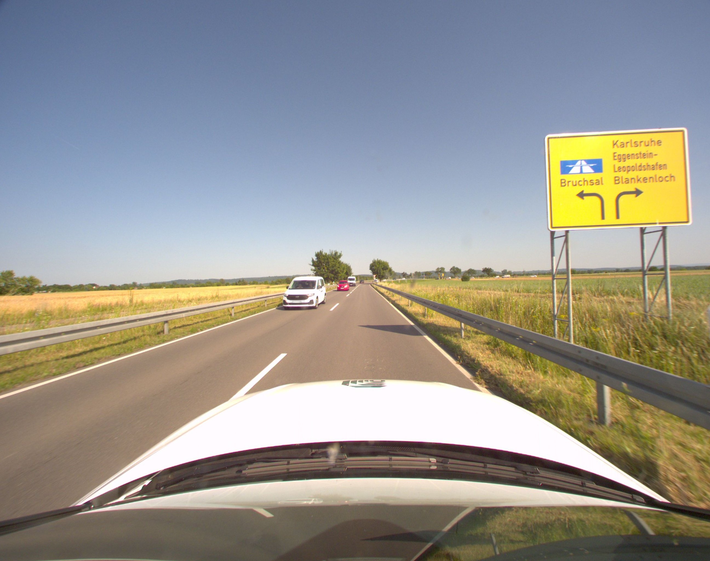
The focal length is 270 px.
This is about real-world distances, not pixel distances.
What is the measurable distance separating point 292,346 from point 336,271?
62347mm

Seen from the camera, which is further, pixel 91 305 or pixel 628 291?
pixel 91 305

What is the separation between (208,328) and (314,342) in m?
4.67

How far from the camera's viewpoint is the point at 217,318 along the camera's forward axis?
433 inches

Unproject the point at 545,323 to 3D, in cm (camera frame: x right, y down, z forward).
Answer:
(485, 114, 694)

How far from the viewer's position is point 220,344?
6.54 m

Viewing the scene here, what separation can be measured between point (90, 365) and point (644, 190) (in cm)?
1089

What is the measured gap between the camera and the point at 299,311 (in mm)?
13762

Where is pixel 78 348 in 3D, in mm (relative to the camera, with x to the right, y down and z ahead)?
(-7266, 1757, 6858)

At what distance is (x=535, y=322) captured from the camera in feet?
22.8

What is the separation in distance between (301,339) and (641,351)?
660 cm

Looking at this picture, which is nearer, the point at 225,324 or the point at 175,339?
the point at 175,339

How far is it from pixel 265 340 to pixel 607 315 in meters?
7.90

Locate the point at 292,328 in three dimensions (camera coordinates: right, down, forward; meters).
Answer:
(-2.16, 1.56, 8.49)

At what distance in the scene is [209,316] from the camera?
1258 cm

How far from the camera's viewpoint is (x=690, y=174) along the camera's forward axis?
15.5 ft

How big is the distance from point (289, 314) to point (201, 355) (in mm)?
6754

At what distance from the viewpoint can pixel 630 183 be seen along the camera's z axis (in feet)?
16.1

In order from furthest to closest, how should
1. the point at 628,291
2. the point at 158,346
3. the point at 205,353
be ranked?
the point at 628,291, the point at 158,346, the point at 205,353

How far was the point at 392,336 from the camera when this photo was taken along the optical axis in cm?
715

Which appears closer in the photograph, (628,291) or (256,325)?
(256,325)

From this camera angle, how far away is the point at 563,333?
5817mm

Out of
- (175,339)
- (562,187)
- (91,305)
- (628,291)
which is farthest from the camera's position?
(91,305)
